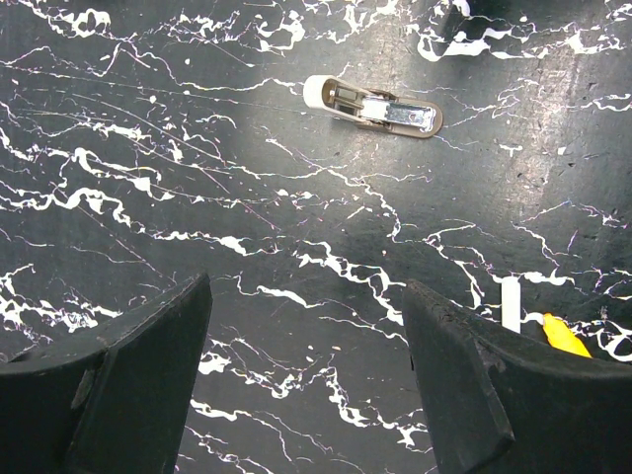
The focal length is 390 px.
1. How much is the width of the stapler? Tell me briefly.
Something like 0.030 m.
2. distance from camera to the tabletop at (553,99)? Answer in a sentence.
It's roughly 0.279 m from the lens.
